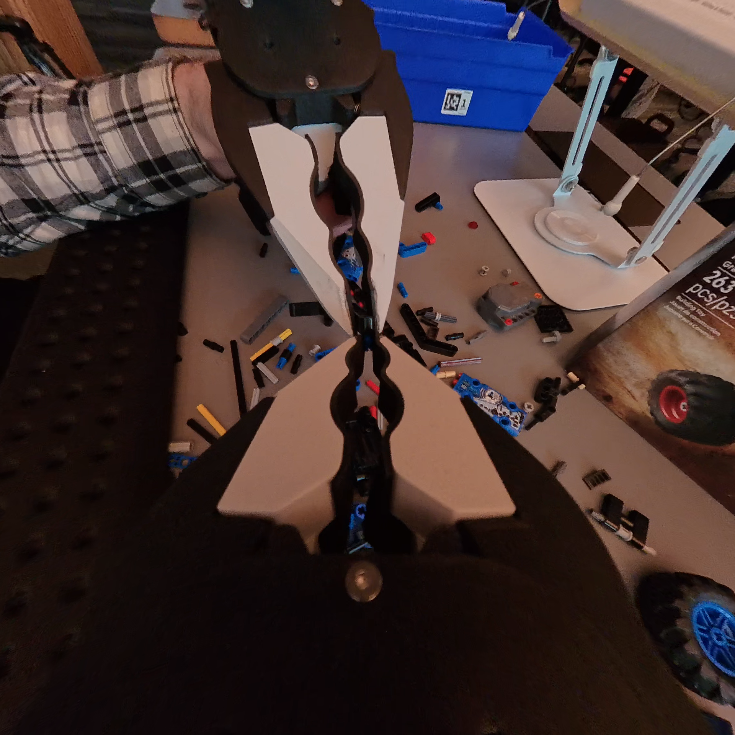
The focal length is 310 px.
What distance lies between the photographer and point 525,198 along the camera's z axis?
0.402 metres

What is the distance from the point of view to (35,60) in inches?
15.32

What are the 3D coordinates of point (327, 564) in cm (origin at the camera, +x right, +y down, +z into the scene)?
(-0.7, 3.3, 5.1)

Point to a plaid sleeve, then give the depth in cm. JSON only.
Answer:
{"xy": [100, 151], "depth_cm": 22.0}

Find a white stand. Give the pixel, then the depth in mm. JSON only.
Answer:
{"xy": [572, 238], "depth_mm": 352}

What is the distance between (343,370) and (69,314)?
236 millimetres

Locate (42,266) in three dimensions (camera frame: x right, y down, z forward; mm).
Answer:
(-376, -117, 356)

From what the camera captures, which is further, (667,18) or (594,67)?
(594,67)

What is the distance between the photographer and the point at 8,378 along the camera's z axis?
7.61 inches

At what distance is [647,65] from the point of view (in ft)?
0.770

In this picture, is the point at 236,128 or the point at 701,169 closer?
the point at 236,128

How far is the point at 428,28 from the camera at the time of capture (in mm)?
531

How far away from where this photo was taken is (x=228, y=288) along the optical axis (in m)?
0.275

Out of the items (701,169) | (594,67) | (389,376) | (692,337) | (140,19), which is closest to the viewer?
(389,376)

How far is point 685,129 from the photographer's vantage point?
1735 mm

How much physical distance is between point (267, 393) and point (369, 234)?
0.139m

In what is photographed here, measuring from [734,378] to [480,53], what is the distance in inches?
19.39

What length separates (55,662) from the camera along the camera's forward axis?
0.132 metres

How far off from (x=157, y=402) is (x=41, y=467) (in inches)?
2.42
